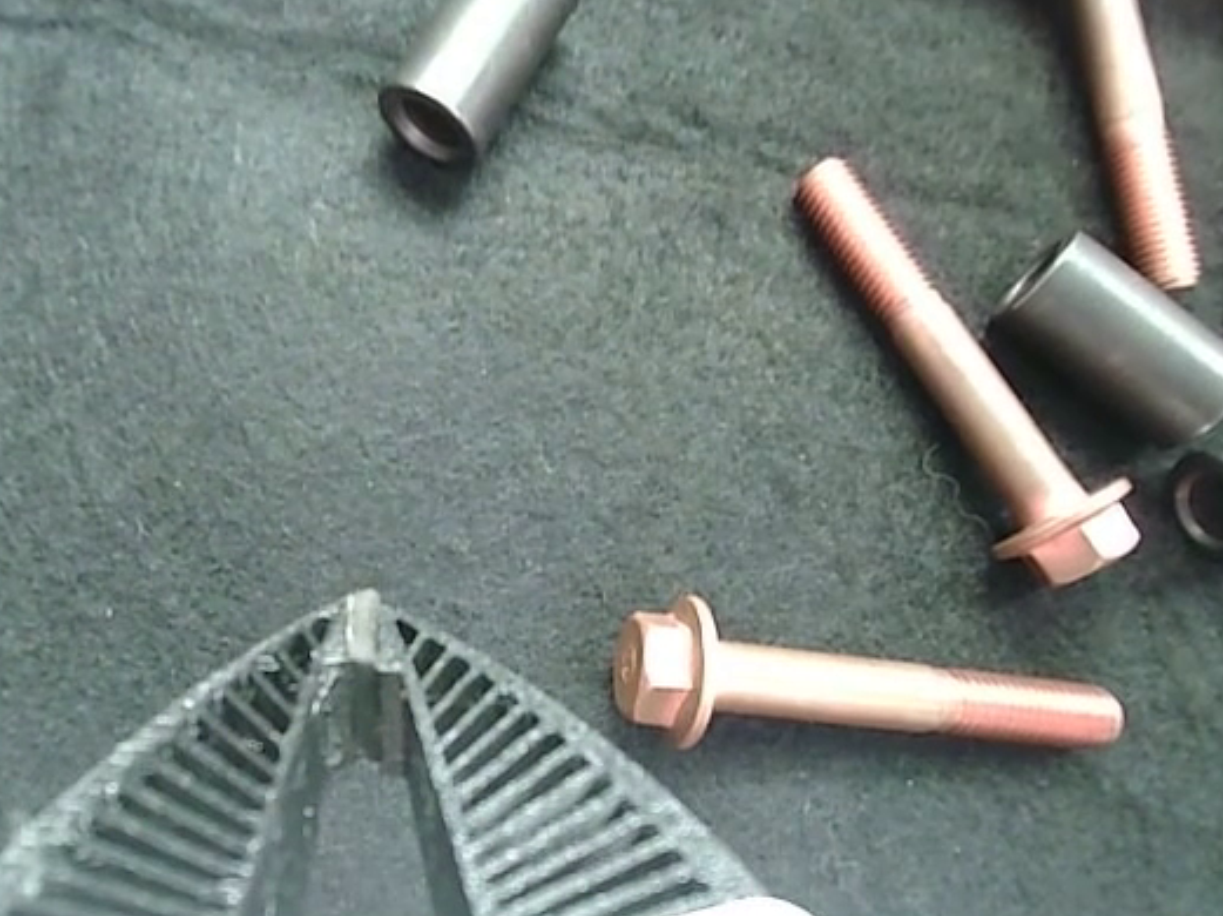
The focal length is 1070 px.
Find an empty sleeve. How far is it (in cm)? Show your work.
Location: (480, 48)
Endpoints: (436, 13), (531, 78)
Size in the image = √((531 - 436)² + (78 - 13)²) = 115 px
Real size ≈ 1.7 cm
Distance = focal length · real size / size in the image = 1070 · 1.7 / 115 = 15.8 cm
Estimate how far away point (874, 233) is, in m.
0.162
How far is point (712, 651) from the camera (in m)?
0.136
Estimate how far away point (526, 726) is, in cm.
10.6
